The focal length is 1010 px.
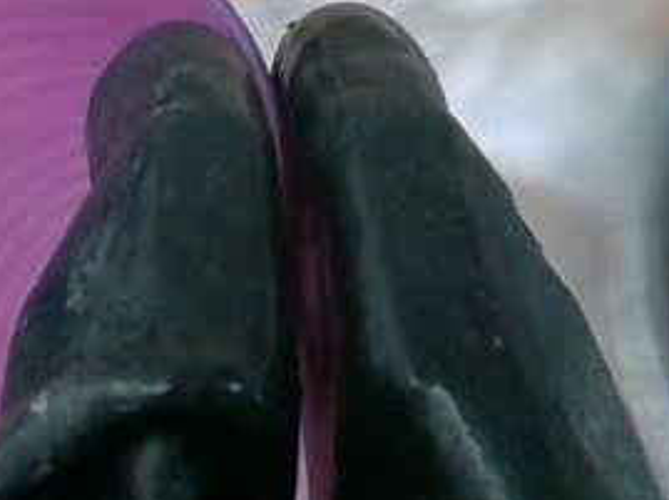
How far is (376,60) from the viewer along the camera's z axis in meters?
0.086

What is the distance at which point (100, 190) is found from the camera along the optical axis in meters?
0.068

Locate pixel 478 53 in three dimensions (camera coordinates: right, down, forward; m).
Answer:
(0.033, -0.045, 0.232)

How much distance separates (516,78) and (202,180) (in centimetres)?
17.0

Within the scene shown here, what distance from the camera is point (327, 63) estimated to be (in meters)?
0.087

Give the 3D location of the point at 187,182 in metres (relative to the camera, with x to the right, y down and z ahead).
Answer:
(-0.010, -0.004, 0.065)

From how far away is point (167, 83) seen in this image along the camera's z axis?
0.078m

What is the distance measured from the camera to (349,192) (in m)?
0.069

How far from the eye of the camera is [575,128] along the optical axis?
0.691 feet

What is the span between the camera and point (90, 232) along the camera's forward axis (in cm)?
6.4

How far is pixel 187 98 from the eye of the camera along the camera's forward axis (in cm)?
7.4

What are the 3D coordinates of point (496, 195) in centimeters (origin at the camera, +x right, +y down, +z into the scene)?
(1.1, -0.4, 7.1)

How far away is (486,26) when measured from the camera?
236 mm
